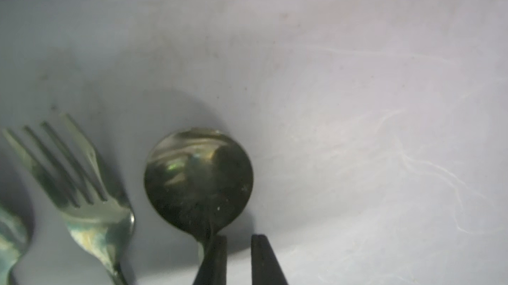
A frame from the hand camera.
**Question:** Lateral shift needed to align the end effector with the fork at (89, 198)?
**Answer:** left by 5.3 cm

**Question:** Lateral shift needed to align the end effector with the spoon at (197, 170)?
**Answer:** left by 1.4 cm

